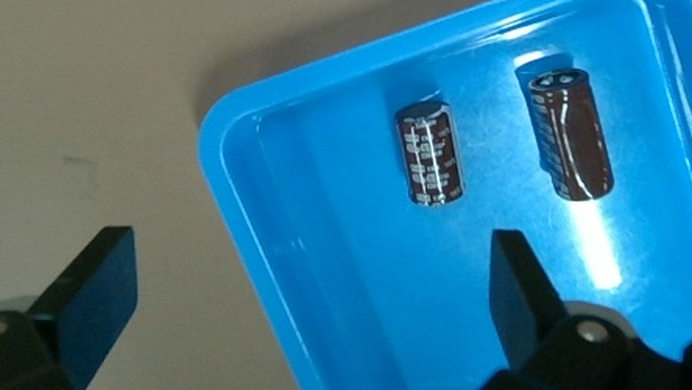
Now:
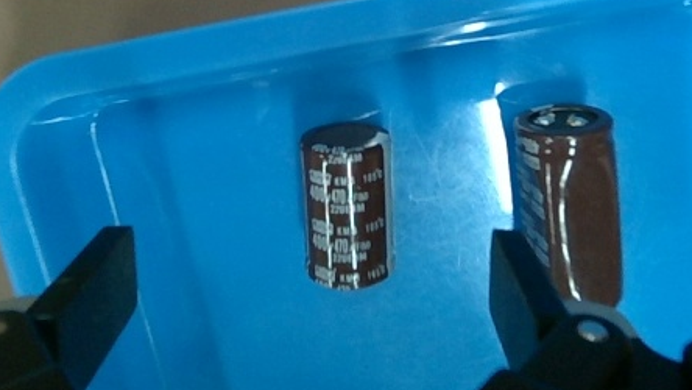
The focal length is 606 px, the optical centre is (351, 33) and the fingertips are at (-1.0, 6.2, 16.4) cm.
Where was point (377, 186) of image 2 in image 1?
[447, 138]
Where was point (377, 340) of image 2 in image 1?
[462, 240]
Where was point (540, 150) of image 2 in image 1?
[545, 101]
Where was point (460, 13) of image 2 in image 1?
[483, 24]
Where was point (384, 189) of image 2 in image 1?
[452, 140]
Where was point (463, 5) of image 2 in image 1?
[485, 19]
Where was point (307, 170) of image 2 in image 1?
[402, 135]
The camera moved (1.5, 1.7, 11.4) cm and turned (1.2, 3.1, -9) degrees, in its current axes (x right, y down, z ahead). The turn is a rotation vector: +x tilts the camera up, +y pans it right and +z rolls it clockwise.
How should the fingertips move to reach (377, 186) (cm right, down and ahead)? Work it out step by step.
Same point in image 1: (447, 138)
Lens distortion: small
With the camera's turn undone = (447, 138) rotated by (-1.2, -3.1, 9) degrees = (396, 162)
Shift in y = 162 - 186 = -24 px
Pixels from centre = 162 - 33 = 129 px
Depth = (focal length * move down - pixels from centre * move ahead) / shift = (606 * 1.7 - 129 * 11.4) / (-24) = (1030.2 - 1470.6) / (-24) = -440.4 / (-24) = 18.3 cm
Right of the camera = (x - centre x) * depth / focal length = (377 - 351) * 18.3 / 606 = 0.8 cm
Down from the camera = (y - centre y) * depth / focal length = (186 - 33) * 18.3 / 606 = 4.6 cm
From the fingertips = (right, down, depth) - fingertips = (0.8, 4.6, 18.3) - (-1.0, 6.2, 16.4) = (1.8, -1.6, 1.9) cm
Between the fingers? no
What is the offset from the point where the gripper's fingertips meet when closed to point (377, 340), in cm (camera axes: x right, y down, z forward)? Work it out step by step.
Same point in image 1: (462, 240)
Lens distortion: small
With the camera's turn undone = (462, 240) rotated by (-1.2, -3.1, 9) degrees = (395, 265)
Shift in y = 265 - 340 = -75 px
Pixels from centre = 265 - 33 = 232 px
Depth = (focal length * move down - pixels from centre * move ahead) / shift = (606 * 1.7 - 232 * 11.4) / (-75) = (1030.2 - 2644.8) / (-75) = -1614.6 / (-75) = 21.5 cm
Right of the camera = (x - centre x) * depth / focal length = (377 - 351) * 21.5 / 606 = 0.9 cm
Down from the camera = (y - centre y) * depth / focal length = (340 - 33) * 21.5 / 606 = 10.9 cm
From the fingertips = (right, down, depth) - fingertips = (0.9, 10.9, 21.5) - (-1.0, 6.2, 16.4) = (1.9, 4.7, 5.1) cm
Between the fingers? no
